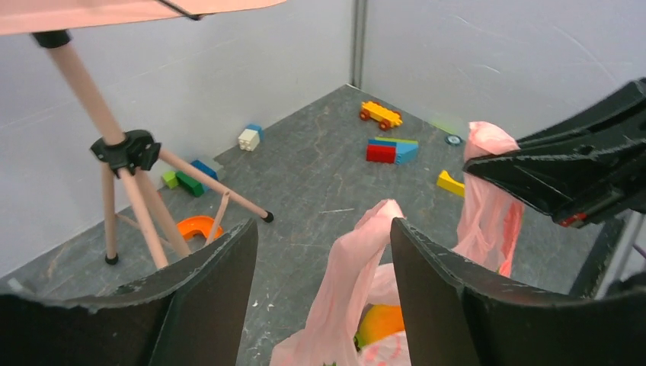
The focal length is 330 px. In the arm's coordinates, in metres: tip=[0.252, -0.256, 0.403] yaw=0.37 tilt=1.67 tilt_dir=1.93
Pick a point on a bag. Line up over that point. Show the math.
Bag: at (492, 210)
Where the gripper would land: below the image
Gap right in the image ~ 0.145 m
Gap up in the image ~ 0.096 m
Image right, in the arm's axes = (cos(yaw), sin(yaw)) = (cos(0.37), sin(0.37)) = (0.932, 0.362)
Image up, in the arm's axes = (-sin(yaw), cos(yaw)) = (-0.362, 0.932)
Move = gap right * image right + gap up * image up = 0.145 * (0.932, 0.362) + 0.096 * (-0.362, 0.932) = (0.100, 0.142) m
Target = tip + move = (0.252, -0.256) + (0.100, 0.142) = (0.352, -0.114) m
Distance to move = sqrt(0.100**2 + 0.142**2) = 0.174 m
Lined up to begin with (within 0.02 m)? 0.174 >= 0.02, so no
